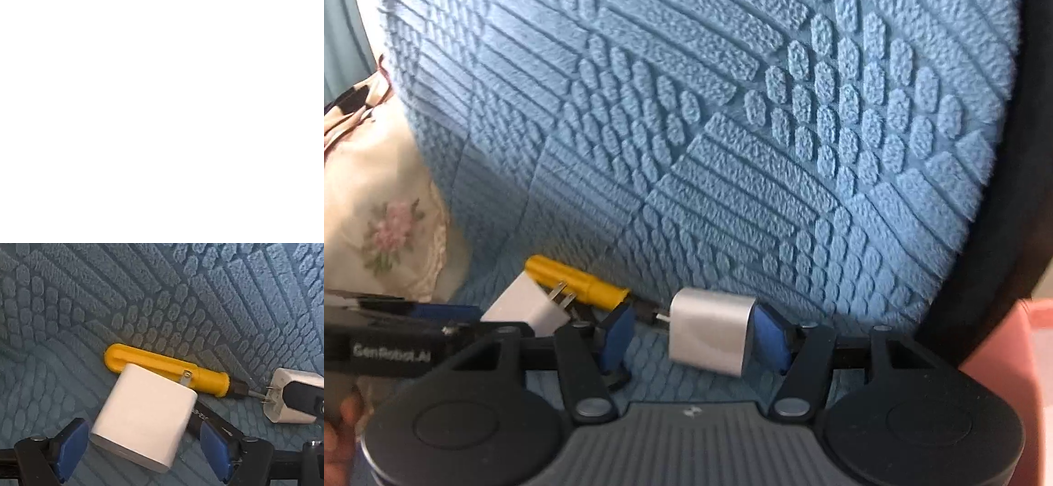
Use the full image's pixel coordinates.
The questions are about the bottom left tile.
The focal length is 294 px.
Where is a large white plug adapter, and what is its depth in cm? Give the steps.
Pixel: (143, 418)
Opposite edges: (105, 401), (183, 434)
Apparent size = sqrt((183 - 105)**2 + (434 - 401)**2) = 85 px
True size ~ 5.0 cm
Distance = focal length * true size / apparent size = 294 * 5.0 / 85 = 17.3 cm
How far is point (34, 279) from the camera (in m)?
0.156
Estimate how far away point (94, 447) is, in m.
0.185
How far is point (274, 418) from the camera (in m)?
0.227
